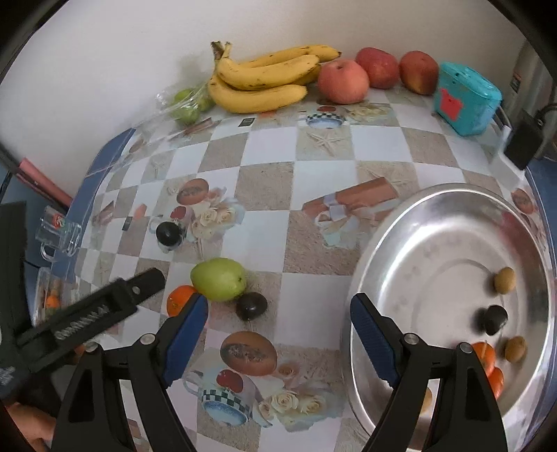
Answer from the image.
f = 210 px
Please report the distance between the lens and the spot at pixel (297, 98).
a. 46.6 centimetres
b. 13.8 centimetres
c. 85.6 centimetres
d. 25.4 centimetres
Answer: d
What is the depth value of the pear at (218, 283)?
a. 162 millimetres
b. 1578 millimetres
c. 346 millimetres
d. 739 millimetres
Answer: a
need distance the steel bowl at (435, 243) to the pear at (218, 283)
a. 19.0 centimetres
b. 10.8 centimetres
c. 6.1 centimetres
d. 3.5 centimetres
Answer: a
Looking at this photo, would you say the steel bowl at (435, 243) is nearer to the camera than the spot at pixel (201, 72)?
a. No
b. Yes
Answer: b
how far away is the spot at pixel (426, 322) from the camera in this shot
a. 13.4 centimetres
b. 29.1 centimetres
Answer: a
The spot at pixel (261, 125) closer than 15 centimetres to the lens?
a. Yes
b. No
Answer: b
